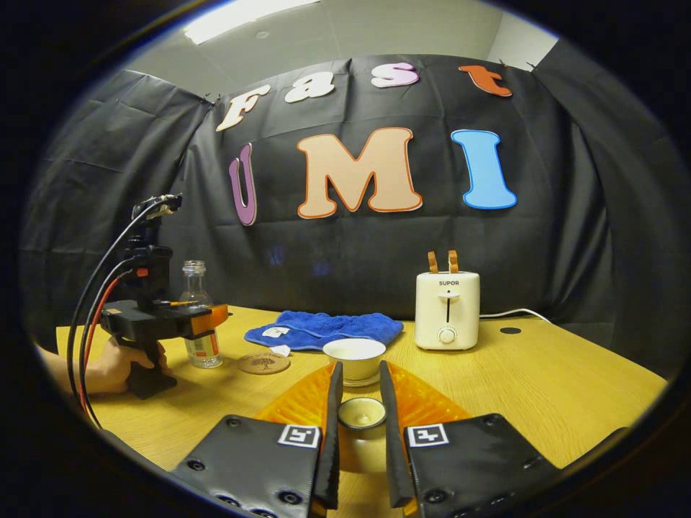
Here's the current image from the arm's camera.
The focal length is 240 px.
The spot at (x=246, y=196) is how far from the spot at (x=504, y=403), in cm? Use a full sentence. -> Going straight from the spot at (x=504, y=403) to the spot at (x=246, y=196) covers 93.2 cm.
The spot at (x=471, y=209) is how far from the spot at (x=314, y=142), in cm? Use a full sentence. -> Going straight from the spot at (x=314, y=142) to the spot at (x=471, y=209) covers 56.6 cm.
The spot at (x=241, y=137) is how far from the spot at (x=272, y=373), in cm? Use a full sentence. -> Going straight from the spot at (x=272, y=373) to the spot at (x=241, y=137) covers 104.7 cm.
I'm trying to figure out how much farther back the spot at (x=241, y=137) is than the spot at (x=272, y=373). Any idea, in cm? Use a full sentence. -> Along the optical axis, the spot at (x=241, y=137) is offset behind the spot at (x=272, y=373) by 50.8 cm.
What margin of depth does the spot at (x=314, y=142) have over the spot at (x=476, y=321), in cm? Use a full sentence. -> The range offset of the spot at (x=314, y=142) beyond the spot at (x=476, y=321) is 32.5 cm.
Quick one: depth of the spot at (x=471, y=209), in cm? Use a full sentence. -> The depth of the spot at (x=471, y=209) is 55.8 cm.
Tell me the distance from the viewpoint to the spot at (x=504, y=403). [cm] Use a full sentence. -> Along the camera's viewing axis, the spot at (x=504, y=403) is 16.9 cm out.
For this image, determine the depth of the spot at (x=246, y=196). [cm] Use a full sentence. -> Along the camera's viewing axis, the spot at (x=246, y=196) is 75.9 cm out.
